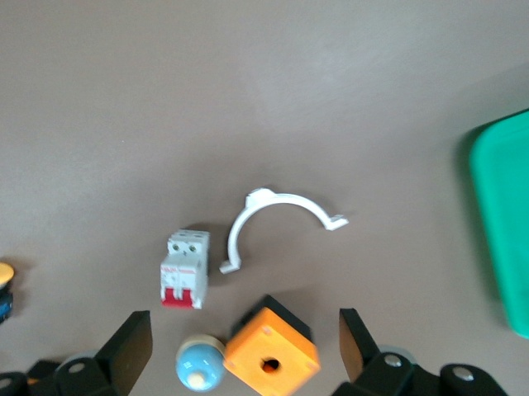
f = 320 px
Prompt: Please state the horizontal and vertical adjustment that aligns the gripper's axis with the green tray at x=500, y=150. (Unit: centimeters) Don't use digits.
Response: Twenty-six centimetres to the right, nine centimetres up.

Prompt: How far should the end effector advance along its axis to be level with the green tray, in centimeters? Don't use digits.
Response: Nineteen centimetres.

